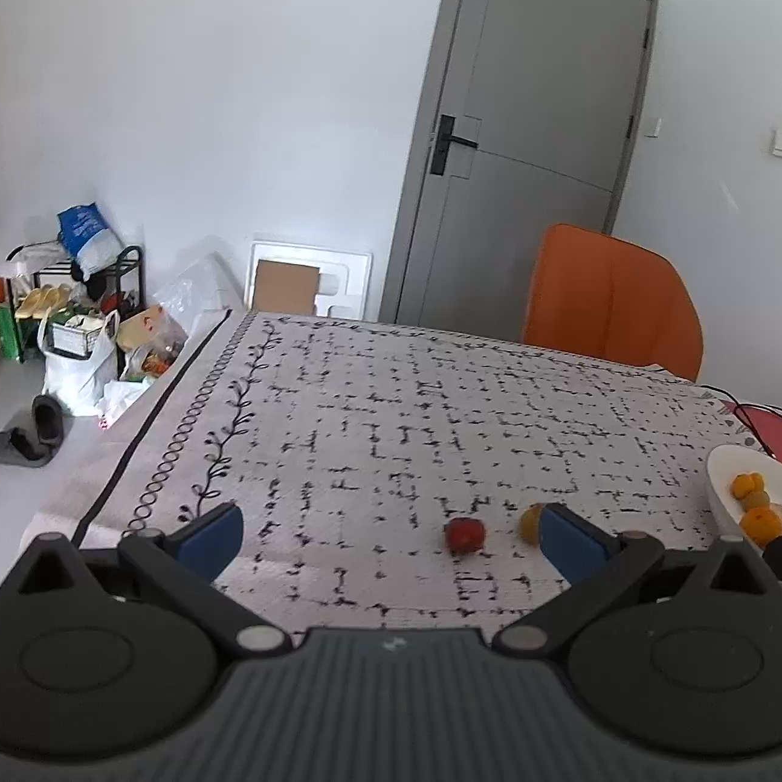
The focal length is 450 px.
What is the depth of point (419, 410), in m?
0.384
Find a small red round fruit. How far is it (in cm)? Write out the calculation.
Position in the image: (465, 536)
Endpoints: (443, 536), (486, 536)
Span in the image = 486 - 443 = 43 px
Actual span ≈ 2.5 cm
Distance = focal length * actual span / span in the image = 450 * 2.5 / 43 = 26.2 cm
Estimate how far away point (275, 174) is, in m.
1.472
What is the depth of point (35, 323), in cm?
148.3
